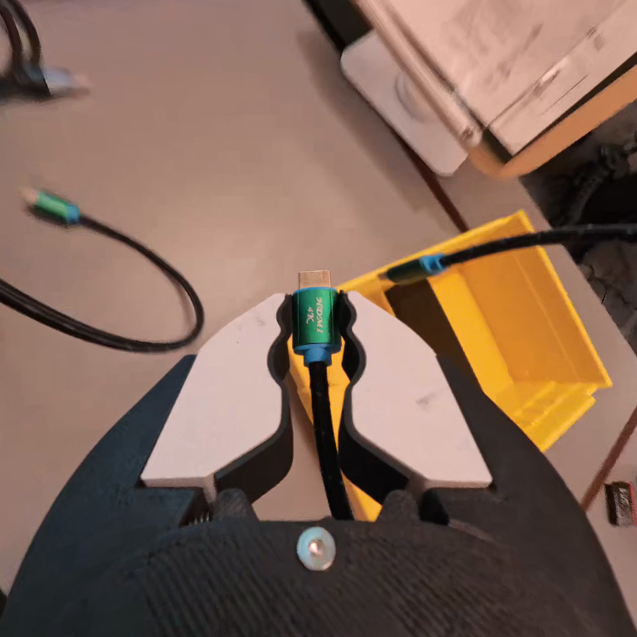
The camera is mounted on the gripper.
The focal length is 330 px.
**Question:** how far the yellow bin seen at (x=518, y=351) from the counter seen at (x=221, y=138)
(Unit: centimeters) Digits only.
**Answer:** 44.0

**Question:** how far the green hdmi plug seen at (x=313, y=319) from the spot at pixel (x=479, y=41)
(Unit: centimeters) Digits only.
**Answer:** 37.8

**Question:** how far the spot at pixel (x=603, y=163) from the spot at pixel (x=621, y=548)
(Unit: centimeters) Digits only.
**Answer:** 227.9

